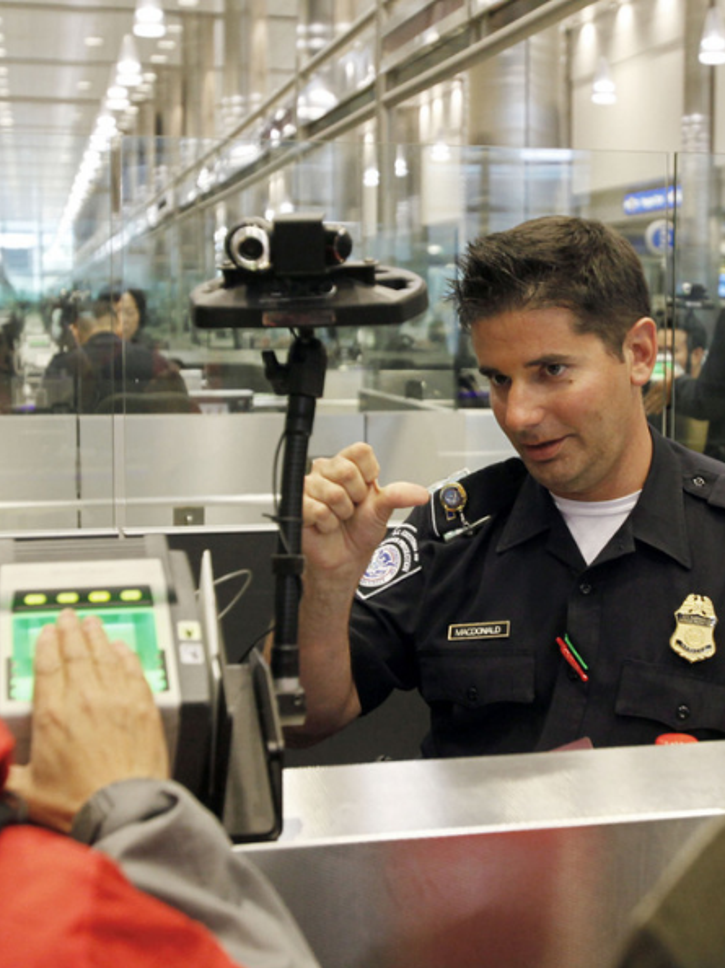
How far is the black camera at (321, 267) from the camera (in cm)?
104.3
